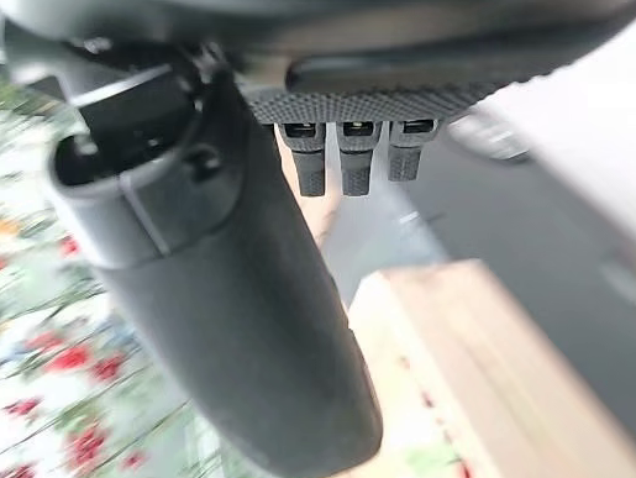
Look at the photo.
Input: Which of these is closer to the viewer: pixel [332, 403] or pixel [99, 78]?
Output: pixel [99, 78]
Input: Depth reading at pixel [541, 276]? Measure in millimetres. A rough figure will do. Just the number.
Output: 502
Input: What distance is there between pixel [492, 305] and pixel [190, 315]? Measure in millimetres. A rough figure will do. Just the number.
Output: 418
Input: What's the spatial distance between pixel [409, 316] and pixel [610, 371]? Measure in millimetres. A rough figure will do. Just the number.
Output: 215
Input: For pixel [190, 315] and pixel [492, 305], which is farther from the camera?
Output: pixel [492, 305]
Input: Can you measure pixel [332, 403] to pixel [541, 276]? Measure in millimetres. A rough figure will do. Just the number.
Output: 512
